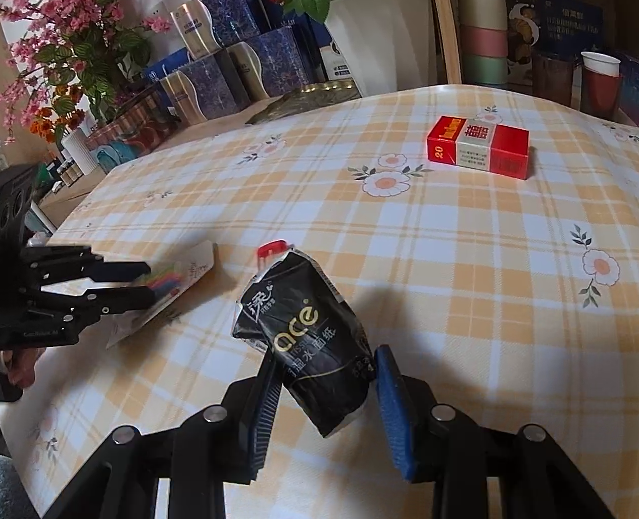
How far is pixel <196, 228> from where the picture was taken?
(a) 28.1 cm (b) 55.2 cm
(a) 28.1 cm

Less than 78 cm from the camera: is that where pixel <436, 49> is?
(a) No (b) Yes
(b) Yes

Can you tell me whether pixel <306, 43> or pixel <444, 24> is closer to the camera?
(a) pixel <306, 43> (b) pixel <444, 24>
(b) pixel <444, 24>

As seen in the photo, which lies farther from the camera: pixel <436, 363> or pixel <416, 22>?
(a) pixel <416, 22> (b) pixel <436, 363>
(a) pixel <416, 22>

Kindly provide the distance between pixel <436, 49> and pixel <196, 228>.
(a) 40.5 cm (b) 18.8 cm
(a) 40.5 cm

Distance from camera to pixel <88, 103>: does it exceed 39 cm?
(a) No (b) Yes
(b) Yes

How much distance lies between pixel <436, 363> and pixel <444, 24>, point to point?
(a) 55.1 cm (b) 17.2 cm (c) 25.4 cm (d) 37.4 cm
(d) 37.4 cm

